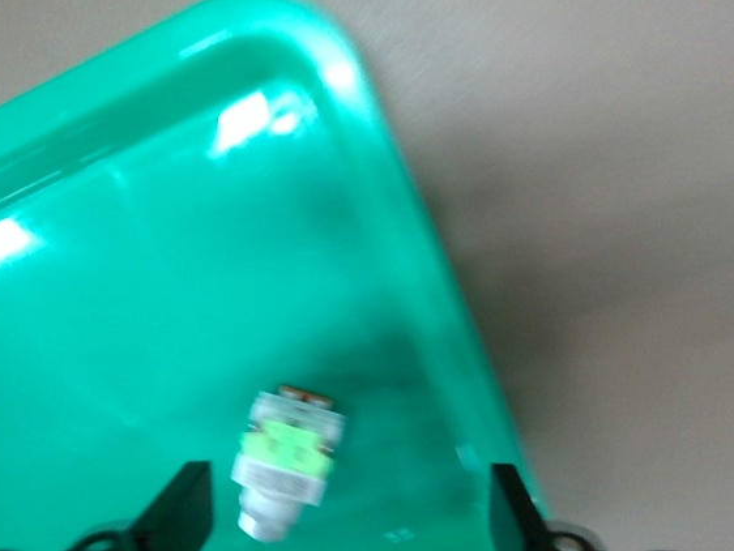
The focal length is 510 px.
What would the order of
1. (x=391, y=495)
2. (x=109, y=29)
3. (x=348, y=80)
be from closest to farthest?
(x=348, y=80), (x=109, y=29), (x=391, y=495)

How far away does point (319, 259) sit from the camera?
0.218 m

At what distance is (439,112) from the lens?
0.197 meters

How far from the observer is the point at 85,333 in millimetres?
236

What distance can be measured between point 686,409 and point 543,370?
0.228 ft

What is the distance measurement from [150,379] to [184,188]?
9.3cm

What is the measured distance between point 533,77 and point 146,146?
15.5 centimetres

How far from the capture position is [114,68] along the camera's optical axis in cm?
17.1

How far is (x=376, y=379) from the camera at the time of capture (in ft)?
0.762

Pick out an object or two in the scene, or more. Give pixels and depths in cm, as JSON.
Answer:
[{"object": "green tray", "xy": [93, 295], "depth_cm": 23.0}, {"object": "green button", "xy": [286, 455], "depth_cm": 21.2}]

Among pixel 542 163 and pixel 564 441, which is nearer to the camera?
pixel 542 163

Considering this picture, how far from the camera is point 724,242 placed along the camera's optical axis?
0.202 meters

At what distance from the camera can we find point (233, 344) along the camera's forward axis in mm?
232

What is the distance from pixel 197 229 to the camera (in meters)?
0.218

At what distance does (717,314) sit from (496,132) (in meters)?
0.124

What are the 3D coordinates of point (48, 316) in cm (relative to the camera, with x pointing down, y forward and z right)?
(1.9, 23.5, -14.6)

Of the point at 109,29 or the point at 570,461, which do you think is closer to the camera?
the point at 109,29

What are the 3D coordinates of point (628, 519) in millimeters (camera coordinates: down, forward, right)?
(121, 243, 130)
